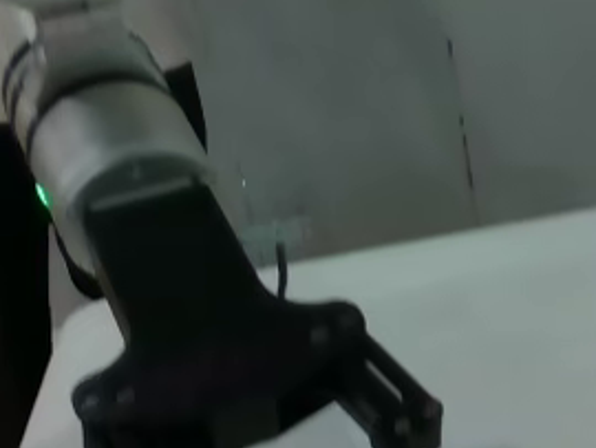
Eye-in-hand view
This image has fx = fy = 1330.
The scene depth at the spot at pixel <539, 82> is one hundred seventy-one centimetres.
The camera sees the spot at pixel <400, 7> at a depth of one hundred sixty-five centimetres.
distance from the spot at pixel <394, 199> to the spot at pixel <400, 7> is roughly twenty-six centimetres
From the viewpoint of this photo, the spot at pixel <281, 323> is forty-one centimetres away.
The estimated depth of the spot at pixel <570, 32> from the camera is one hundred sixty-eight centimetres.
The distance separating the spot at pixel <396, 78> and the spot at pixel <539, 82> is roughly nineteen centimetres.
The straight-line distance between the spot at pixel <281, 323> and the spot at pixel <570, 32> is one hundred thirty-five centimetres.
The camera sees the spot at pixel <396, 78> at a depth of one hundred sixty-nine centimetres.
